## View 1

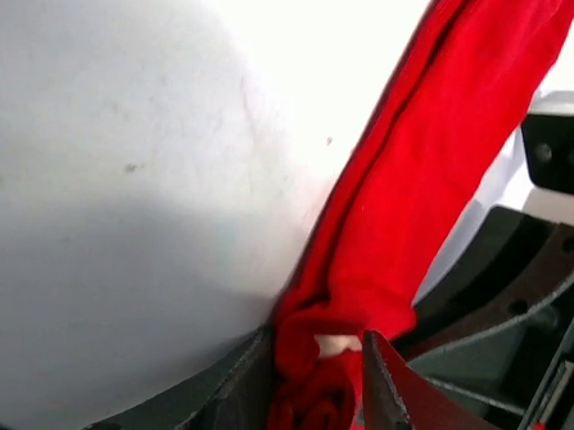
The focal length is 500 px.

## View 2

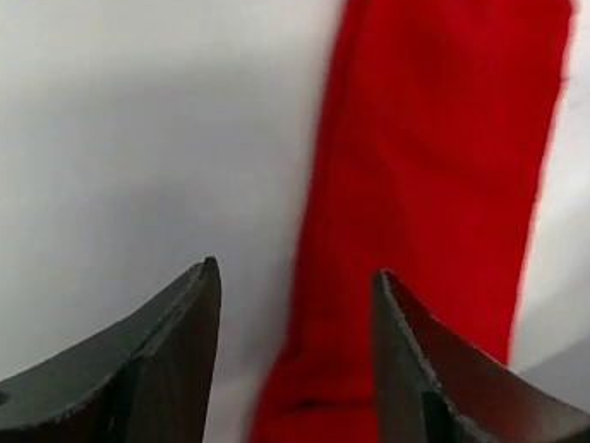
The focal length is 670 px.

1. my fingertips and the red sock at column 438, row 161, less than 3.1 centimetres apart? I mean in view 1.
no
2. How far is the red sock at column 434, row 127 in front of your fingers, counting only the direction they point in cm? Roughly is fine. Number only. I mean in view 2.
6
